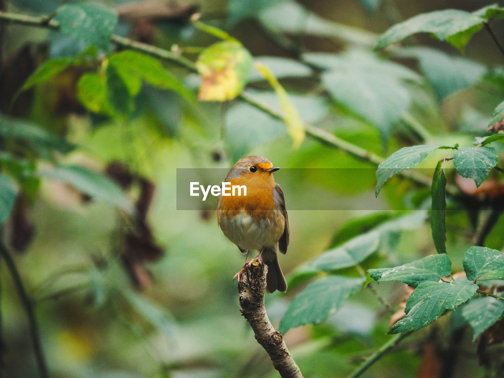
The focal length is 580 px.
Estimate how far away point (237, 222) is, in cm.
45.5
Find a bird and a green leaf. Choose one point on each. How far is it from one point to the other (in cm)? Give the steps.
Bird: at (256, 217), depth ≈ 45.6 cm
Green leaf: at (367, 85), depth ≈ 70.3 cm
Gap across the image ≈ 20.2 cm
Depth gap = 70.3 - 45.6 = 24.7 cm
Straight-line distance = sqrt(gap across the image^2 + depth gap^2) = sqrt(20.2^2 + 24.7^2) = 31.9 cm
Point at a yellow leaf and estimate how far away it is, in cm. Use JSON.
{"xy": [286, 107], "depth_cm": 65.7}
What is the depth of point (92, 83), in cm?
65.0
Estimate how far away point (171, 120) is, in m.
0.860
